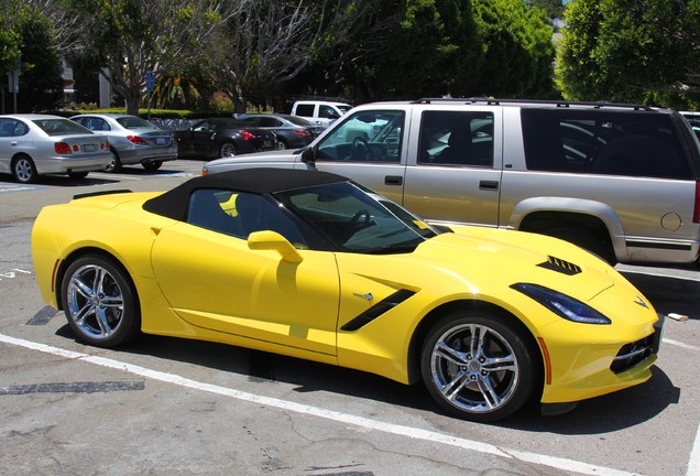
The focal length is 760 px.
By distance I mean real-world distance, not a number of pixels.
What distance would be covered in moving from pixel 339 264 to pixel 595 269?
1807mm

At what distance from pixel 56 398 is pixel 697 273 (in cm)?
742

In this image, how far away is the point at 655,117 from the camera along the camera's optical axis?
6977 millimetres

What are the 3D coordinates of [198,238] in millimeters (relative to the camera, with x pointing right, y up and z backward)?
(-1031, -4, -5199)

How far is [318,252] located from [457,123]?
328 centimetres

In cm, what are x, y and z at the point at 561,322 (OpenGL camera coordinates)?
(118, -47, -426)

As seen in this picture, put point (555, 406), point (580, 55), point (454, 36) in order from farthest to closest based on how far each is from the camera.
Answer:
point (454, 36), point (580, 55), point (555, 406)

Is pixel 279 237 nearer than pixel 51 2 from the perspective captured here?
Yes

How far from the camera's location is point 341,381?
509cm

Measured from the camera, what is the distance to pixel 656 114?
697 cm

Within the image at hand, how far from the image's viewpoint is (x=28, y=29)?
1033 inches

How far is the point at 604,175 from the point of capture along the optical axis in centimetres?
703

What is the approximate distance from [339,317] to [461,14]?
3718 cm

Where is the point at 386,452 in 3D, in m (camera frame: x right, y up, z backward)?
(0.20, -1.14, -4.05)

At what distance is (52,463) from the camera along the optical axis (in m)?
3.85

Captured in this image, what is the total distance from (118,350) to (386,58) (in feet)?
108

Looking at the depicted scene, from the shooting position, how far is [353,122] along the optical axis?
810 cm

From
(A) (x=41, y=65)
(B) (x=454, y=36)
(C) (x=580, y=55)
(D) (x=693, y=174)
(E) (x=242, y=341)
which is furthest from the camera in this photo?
(B) (x=454, y=36)

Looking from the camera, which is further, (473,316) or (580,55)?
(580,55)

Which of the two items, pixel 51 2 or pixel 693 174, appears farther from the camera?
pixel 51 2

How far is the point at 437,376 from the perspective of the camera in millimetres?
4500

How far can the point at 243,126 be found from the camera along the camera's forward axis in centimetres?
2364

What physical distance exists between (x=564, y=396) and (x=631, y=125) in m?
3.66
